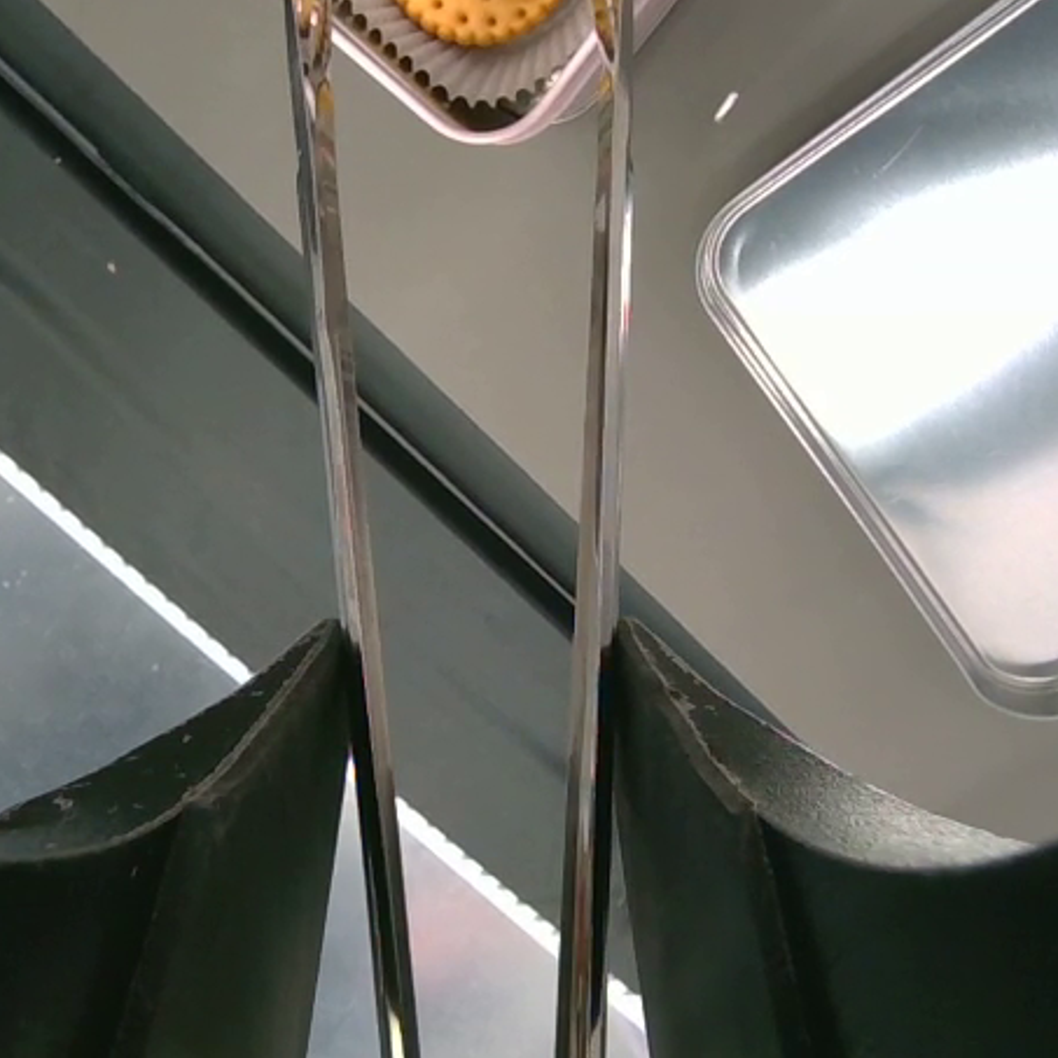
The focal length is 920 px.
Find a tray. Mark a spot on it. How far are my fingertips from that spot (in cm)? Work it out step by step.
Where the fingertips would meet: pixel (478, 634), depth ≈ 14.9 cm
Tray: pixel (982, 293), depth ≈ 23.6 cm
Ahead = object depth - fingertip depth = 23.6 - 14.9 = 8.7 cm
Right of the fingertips ≈ 12.9 cm
Down from the fingertips ≈ -7.7 cm
Distance = √(ahead² + right² + down²) = √(8.7² + 12.9² + (-7.7)²) = 17.4 cm
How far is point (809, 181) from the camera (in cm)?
23.6
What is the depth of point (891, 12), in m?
0.214
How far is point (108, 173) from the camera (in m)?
0.299
